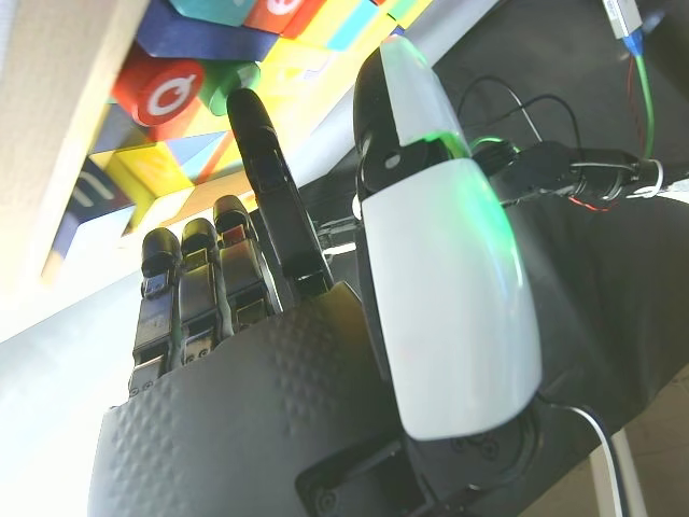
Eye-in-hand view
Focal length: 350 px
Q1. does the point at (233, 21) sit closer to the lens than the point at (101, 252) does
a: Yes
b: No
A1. a

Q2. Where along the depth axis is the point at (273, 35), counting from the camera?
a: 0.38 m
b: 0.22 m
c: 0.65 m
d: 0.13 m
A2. d

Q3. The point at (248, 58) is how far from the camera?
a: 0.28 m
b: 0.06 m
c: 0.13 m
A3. c

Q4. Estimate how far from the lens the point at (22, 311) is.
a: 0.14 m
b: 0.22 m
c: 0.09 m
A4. b

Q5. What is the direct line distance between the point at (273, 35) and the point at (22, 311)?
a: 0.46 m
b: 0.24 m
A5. b

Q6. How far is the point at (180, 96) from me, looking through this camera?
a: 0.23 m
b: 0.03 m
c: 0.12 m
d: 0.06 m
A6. c

